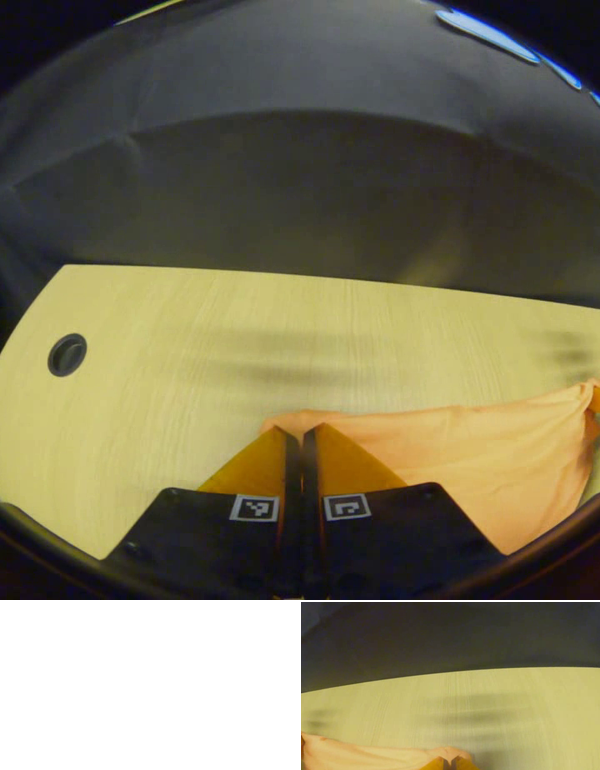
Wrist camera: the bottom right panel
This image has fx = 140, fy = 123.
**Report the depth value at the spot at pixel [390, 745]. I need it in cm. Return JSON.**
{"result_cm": 16}

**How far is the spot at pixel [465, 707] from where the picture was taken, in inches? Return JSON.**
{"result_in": 7}

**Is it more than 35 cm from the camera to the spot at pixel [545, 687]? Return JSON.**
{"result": false}

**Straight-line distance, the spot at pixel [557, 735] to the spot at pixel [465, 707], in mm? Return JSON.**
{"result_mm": 138}

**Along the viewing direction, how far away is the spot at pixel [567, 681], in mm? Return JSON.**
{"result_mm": 194}

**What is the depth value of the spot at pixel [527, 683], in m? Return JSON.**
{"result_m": 0.21}

